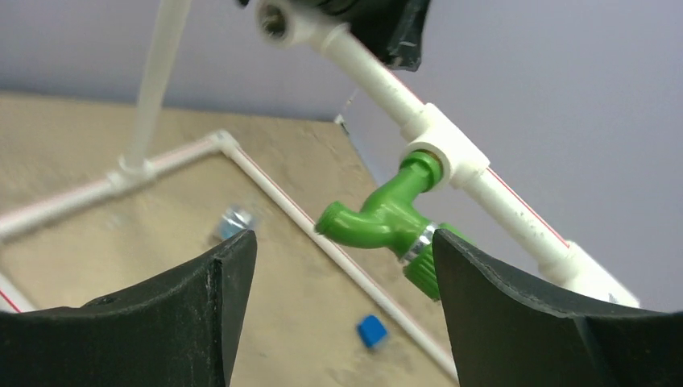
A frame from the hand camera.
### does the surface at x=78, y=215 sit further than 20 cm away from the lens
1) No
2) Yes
2

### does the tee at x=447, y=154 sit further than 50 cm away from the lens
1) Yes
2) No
2

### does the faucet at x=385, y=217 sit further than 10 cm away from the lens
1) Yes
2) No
1

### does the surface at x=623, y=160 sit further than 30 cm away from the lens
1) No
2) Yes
2

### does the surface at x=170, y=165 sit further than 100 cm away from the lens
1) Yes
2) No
2

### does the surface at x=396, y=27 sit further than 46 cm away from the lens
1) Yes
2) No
2

